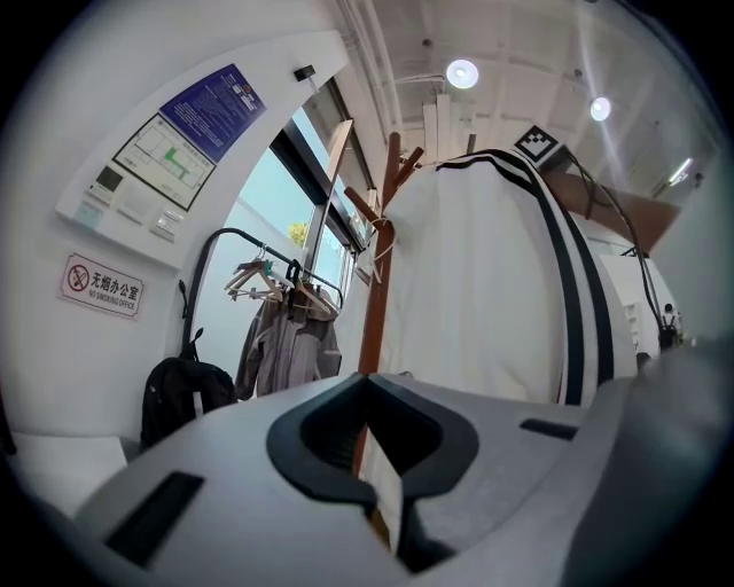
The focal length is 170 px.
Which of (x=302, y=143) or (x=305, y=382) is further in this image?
(x=302, y=143)

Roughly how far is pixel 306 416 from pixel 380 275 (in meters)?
0.252

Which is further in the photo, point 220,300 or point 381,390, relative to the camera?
point 220,300

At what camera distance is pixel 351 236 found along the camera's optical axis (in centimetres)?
239.2

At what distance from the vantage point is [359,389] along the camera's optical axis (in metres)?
0.094

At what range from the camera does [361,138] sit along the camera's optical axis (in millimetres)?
2577

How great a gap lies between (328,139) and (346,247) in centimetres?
166.7

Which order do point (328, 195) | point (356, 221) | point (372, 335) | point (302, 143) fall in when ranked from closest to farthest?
point (372, 335), point (302, 143), point (328, 195), point (356, 221)

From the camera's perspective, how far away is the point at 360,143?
8.838 feet

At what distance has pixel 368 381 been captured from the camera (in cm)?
9.7

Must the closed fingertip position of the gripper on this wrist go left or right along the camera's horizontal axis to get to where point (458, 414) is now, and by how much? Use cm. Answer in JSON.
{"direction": "right", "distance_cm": 2.9}

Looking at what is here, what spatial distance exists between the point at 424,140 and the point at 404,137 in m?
0.513

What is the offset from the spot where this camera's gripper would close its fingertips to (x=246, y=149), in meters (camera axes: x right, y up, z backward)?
(-0.505, 0.637, -0.408)

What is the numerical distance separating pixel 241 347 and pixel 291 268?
57.3 centimetres

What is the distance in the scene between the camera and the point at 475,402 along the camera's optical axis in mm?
61

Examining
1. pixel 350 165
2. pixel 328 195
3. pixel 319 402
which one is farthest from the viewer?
pixel 350 165

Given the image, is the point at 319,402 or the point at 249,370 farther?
the point at 249,370

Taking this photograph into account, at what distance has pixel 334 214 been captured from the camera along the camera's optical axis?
191.1 cm

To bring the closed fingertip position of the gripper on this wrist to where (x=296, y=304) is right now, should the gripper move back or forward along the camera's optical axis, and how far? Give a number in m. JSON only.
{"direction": "forward", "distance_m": 0.762}

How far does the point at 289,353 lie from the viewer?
0.849 metres

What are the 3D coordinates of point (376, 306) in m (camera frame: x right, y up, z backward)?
(0.018, -0.029, -0.285)

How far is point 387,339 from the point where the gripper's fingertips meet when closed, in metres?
0.181

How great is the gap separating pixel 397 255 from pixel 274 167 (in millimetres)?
1449

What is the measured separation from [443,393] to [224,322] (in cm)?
106.8

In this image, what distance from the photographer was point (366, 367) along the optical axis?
26.4cm

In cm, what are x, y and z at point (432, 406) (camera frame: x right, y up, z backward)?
(2.9, -5.1, -6.4)

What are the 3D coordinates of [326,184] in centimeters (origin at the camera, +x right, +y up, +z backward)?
(-40.2, 108.3, -159.9)
